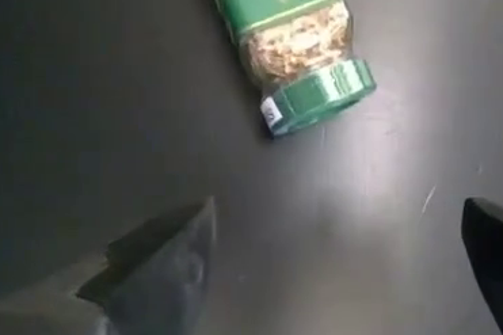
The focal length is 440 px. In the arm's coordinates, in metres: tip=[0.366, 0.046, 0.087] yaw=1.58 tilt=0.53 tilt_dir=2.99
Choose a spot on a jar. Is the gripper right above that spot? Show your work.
Jar: pixel (274, 7)
Where the gripper would land: (307, 210)
Gap right in the image ≈ -0.017 m
Gap up in the image ≈ 0.071 m
Image right, in the arm's axes = (cos(yaw), sin(yaw)) = (cos(1.58), sin(1.58)) = (-0.009, 1.000)
Image up, in the arm's axes = (-sin(yaw), cos(yaw)) = (-1.000, -0.009)
Move = gap right * image right + gap up * image up = -0.017 * (-0.009, 1.000) + 0.071 * (-1.000, -0.009) = (-0.071, -0.018) m
Target = tip + move = (0.366, 0.046) + (-0.071, -0.018) = (0.295, 0.028) m
Length of the move = sqrt((-0.071)^2 + (-0.018)^2) = 0.073 m
Lined up (within 0.02 m)? 0.073 >= 0.02, so no
